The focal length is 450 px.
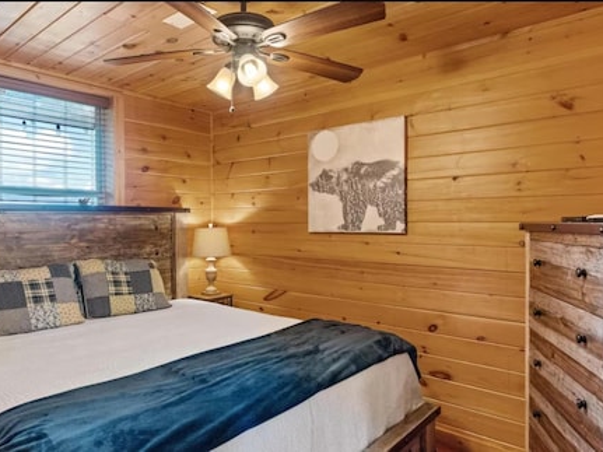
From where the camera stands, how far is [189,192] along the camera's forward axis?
3733 millimetres

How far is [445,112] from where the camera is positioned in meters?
2.72

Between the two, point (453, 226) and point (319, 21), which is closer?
point (319, 21)

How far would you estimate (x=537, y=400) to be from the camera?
6.01ft

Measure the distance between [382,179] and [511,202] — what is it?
0.74m

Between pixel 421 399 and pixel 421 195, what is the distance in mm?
1163

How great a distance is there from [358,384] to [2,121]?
2.54 metres

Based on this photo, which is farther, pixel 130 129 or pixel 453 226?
pixel 130 129

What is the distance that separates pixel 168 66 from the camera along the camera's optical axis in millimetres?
2778

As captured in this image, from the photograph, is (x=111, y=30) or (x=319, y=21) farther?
(x=111, y=30)

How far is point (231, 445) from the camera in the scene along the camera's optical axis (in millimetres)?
1352

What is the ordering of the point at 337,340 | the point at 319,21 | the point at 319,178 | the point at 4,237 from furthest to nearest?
1. the point at 319,178
2. the point at 4,237
3. the point at 337,340
4. the point at 319,21

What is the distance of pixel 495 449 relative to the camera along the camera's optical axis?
8.49 feet

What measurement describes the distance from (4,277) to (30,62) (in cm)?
132

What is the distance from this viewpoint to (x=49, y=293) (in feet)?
7.63

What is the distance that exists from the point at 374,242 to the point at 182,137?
1.79 meters

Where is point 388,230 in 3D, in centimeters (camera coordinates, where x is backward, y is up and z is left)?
(-292, -3, -53)

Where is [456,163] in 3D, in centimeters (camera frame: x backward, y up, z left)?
(-268, 36, -87)

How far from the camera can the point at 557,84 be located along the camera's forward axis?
94.2 inches

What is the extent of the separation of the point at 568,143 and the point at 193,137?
263cm

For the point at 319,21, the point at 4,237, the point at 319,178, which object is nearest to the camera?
the point at 319,21

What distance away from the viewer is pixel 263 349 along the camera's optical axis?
1.89 m

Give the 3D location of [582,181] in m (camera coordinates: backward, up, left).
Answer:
(-2.33, 0.21, -1.32)
